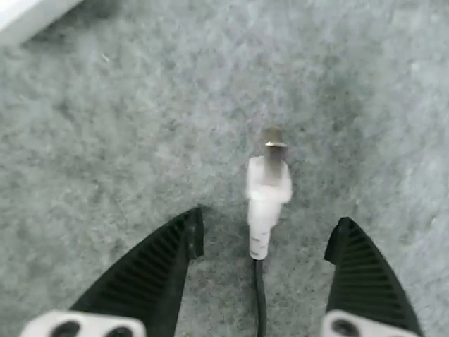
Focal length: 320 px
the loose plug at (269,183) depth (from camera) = 10.3 cm
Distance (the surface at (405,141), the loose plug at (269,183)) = 7.0 cm
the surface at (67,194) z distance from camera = 11.3 cm
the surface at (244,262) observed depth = 13.5 cm
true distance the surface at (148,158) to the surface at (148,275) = 4.1 cm
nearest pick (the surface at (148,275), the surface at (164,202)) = the surface at (148,275)
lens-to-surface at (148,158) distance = 11.4 cm
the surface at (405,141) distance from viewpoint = 13.2 cm
